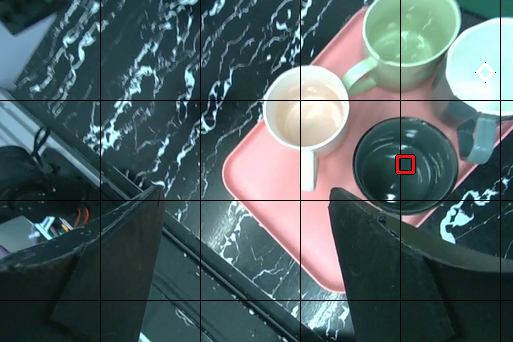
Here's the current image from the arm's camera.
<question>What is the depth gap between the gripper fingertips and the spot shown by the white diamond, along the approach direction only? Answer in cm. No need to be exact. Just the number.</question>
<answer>15</answer>
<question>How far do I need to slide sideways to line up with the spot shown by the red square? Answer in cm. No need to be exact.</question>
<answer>18 to the right</answer>
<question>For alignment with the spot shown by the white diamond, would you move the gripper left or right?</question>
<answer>right</answer>
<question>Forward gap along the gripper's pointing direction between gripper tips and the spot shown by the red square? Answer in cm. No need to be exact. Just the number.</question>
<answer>14</answer>
